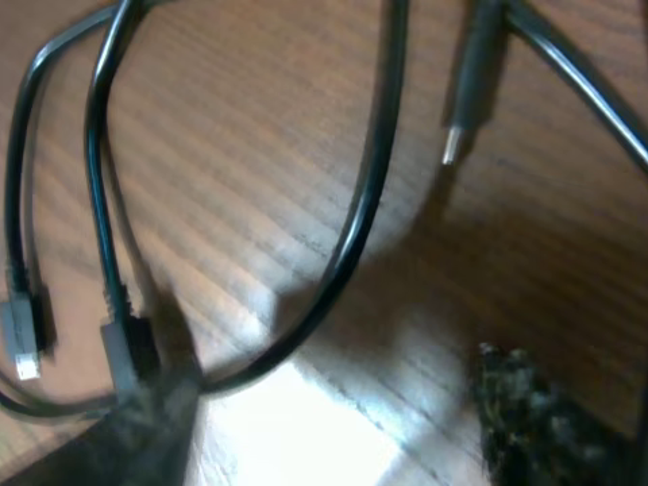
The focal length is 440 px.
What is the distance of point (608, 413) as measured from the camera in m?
0.089

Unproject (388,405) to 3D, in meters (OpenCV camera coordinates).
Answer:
(0.016, 0.040, 0.107)

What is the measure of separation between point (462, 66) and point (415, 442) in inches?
3.41

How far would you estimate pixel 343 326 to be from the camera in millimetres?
109

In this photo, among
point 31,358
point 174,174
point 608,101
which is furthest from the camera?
point 31,358

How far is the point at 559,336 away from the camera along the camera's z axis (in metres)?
0.091

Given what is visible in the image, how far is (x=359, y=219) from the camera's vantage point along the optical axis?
4.10 inches

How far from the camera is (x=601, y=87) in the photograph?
0.082 metres

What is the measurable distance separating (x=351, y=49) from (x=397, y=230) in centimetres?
4.3

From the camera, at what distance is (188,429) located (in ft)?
0.294

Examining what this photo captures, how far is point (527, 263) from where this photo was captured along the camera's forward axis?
0.300 ft

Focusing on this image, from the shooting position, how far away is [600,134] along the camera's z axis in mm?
84

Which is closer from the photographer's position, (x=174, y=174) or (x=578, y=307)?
(x=578, y=307)

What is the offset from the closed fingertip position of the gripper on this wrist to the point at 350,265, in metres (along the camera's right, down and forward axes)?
(0.005, -0.029, 0.012)

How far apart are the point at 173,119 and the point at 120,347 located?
6.6 cm

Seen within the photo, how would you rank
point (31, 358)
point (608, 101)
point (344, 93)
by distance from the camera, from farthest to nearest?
point (31, 358) → point (344, 93) → point (608, 101)

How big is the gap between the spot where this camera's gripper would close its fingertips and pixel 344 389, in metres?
0.017

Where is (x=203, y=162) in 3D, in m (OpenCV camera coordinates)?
(-0.033, -0.022, 0.119)

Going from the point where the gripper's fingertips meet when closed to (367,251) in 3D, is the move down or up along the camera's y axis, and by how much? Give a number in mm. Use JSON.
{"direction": "up", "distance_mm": 32}

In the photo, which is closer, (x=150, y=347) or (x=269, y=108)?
(x=269, y=108)

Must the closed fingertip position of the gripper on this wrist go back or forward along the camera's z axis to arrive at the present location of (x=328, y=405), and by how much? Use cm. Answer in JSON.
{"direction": "forward", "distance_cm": 1.9}

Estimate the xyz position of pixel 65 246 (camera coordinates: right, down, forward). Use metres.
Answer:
(-0.084, 0.001, 0.143)

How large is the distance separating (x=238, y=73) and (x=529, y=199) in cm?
7.6

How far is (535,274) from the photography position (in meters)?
0.091

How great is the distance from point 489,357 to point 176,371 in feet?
0.212

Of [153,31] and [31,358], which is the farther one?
[31,358]
